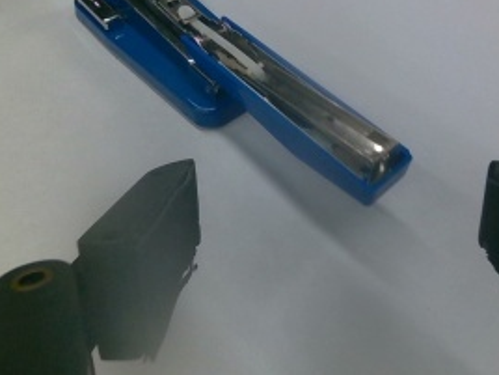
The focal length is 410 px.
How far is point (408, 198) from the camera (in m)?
0.175
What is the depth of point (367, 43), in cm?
23.7
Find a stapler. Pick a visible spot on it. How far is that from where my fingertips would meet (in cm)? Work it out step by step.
Where the fingertips would meet: pixel (334, 189), depth ≈ 11.2 cm
Stapler: pixel (205, 64), depth ≈ 18.2 cm
Forward = object depth - fingertip depth = 18.2 - 11.2 = 7.0 cm
Right of the fingertips ≈ -5.2 cm
Down from the fingertips ≈ -5.1 cm
Total distance = √(forward² + right² + down²) = √(7.0² + (-5.2)² + (-5.1)²) = 10.1 cm
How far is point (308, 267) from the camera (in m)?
0.155
